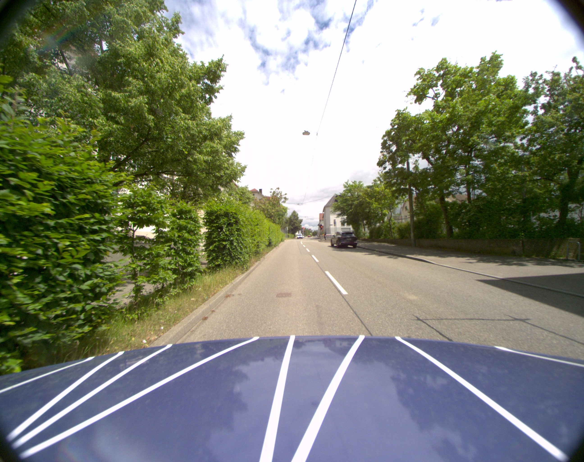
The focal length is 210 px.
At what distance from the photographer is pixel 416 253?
12762mm

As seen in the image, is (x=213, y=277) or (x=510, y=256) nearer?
(x=213, y=277)

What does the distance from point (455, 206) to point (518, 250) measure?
196 inches

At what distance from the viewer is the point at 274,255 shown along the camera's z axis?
15.5 m

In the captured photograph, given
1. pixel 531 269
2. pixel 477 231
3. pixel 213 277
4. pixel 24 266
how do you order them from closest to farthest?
pixel 24 266
pixel 213 277
pixel 531 269
pixel 477 231

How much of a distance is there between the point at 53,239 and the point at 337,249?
17212 mm

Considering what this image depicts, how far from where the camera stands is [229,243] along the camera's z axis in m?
6.91

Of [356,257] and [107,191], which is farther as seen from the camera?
[356,257]

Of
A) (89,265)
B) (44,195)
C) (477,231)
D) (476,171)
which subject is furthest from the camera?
(477,231)

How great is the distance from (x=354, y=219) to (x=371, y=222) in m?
3.53

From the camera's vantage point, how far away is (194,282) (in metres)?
4.87

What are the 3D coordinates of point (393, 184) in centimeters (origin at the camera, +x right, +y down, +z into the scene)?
(842, -405, 1715)

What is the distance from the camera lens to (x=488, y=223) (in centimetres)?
1097

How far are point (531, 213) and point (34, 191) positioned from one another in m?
16.0

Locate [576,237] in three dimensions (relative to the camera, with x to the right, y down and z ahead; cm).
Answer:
(1286, 18, 931)

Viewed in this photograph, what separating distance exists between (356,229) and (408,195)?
56.8ft

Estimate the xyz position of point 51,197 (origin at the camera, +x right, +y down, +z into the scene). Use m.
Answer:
(-2.12, -0.32, 1.80)

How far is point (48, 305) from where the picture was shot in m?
1.77

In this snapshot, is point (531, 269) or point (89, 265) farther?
point (531, 269)

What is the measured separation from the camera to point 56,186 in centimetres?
184

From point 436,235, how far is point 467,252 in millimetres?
3324

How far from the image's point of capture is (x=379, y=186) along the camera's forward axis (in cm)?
2471

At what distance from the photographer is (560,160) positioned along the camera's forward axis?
7726 mm
